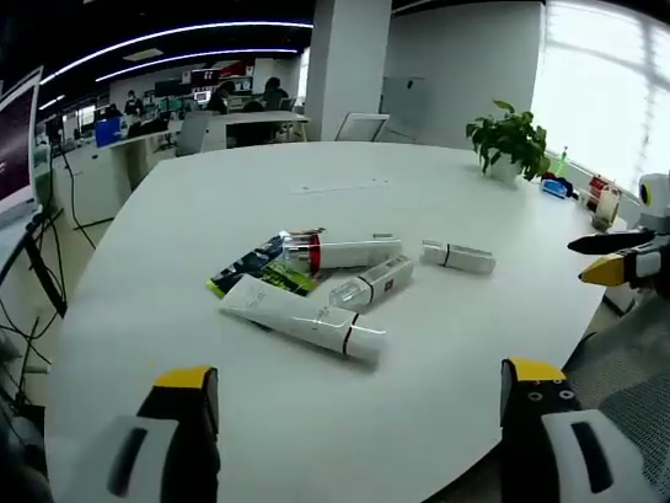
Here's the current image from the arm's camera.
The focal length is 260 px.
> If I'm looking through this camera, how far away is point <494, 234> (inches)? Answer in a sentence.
Looking through the camera, point <494, 234> is about 19 inches away.
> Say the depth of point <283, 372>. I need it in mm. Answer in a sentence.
The camera is separated from point <283, 372> by 224 millimeters.
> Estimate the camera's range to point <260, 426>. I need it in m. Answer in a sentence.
From the lens, point <260, 426> is about 0.18 meters away.
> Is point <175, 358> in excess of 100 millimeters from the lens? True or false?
True.
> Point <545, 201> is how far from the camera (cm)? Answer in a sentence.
Relative to the camera, point <545, 201> sits at a depth of 76 centimeters.
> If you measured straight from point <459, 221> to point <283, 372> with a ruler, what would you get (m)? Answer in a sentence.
Point <459, 221> and point <283, 372> are 0.46 meters apart.
